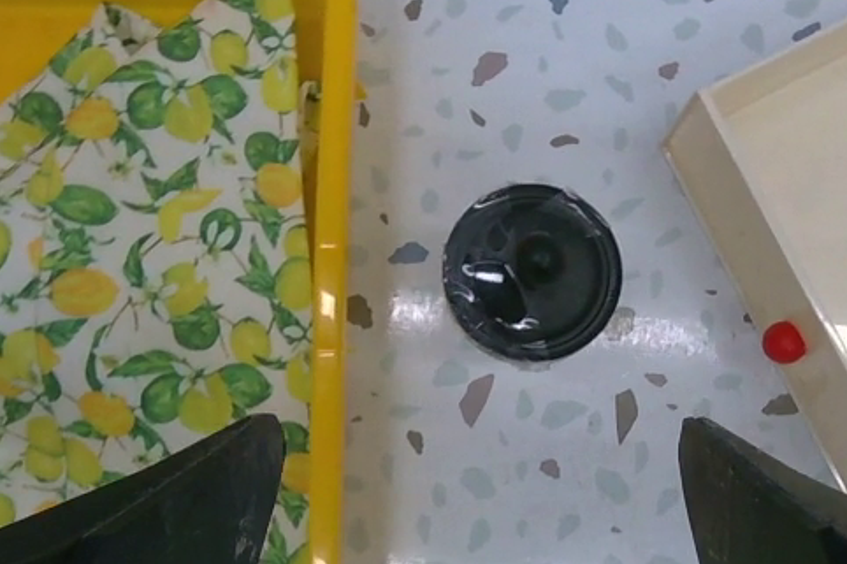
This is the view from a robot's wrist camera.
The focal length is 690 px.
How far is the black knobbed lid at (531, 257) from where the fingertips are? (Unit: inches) ~3.7 inches.
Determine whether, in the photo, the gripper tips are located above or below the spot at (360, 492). Above.
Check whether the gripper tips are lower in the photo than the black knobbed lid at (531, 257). Yes.
